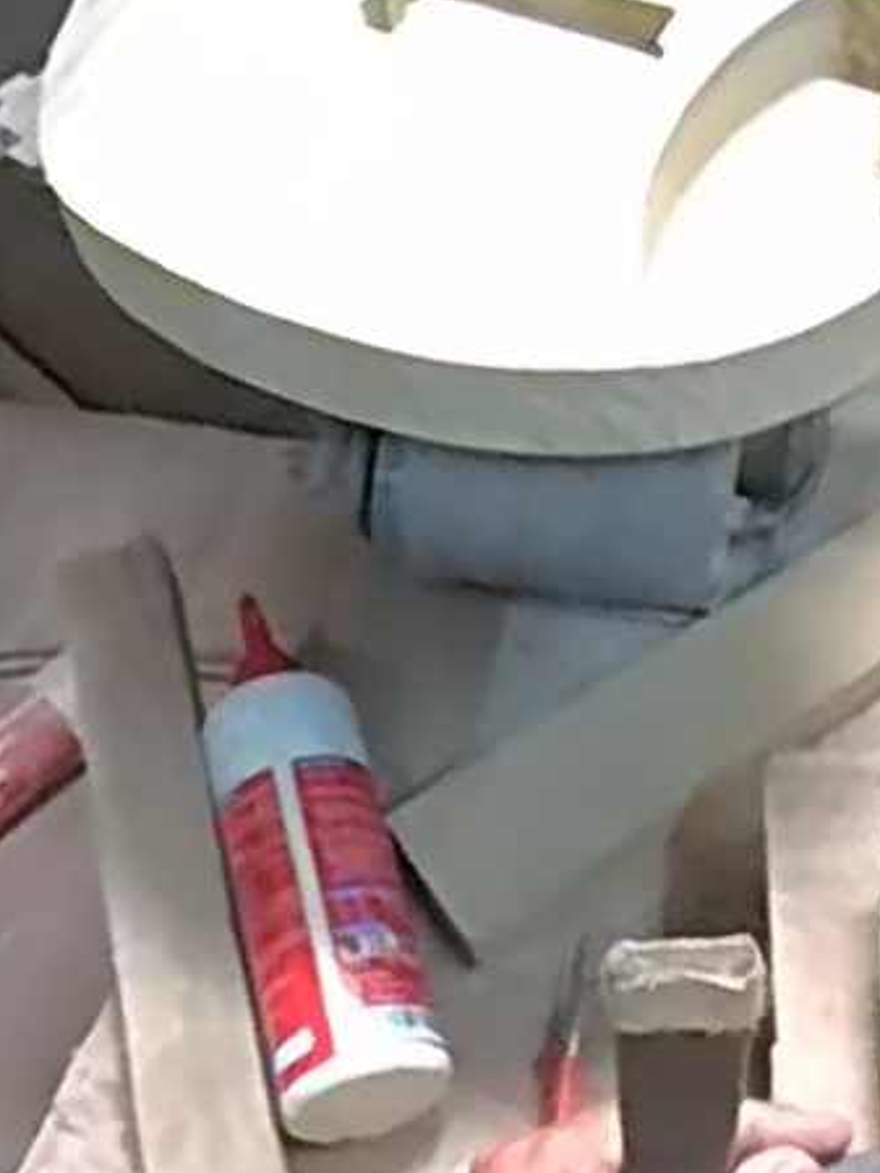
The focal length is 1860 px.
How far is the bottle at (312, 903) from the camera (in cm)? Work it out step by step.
Opposite edges: (244, 595), (376, 1137)
Real size ≈ 22.9 cm
Size in pixels = √((376 - 244)² + (1137 - 595)²) = 558 px
Depth = focal length · real size / size in pixels = 1860 · 22.9 / 558 = 76.3 cm
